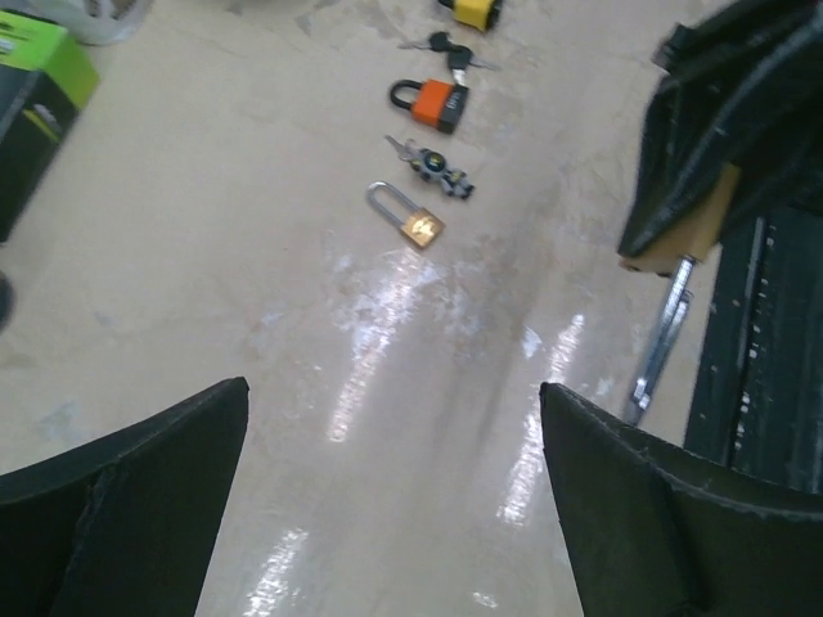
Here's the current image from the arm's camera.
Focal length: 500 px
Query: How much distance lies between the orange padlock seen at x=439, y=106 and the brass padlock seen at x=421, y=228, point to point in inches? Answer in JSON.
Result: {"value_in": 4.7}
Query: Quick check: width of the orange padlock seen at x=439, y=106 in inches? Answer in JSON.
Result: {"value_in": 1.6}
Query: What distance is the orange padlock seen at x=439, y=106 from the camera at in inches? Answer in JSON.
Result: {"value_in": 17.8}
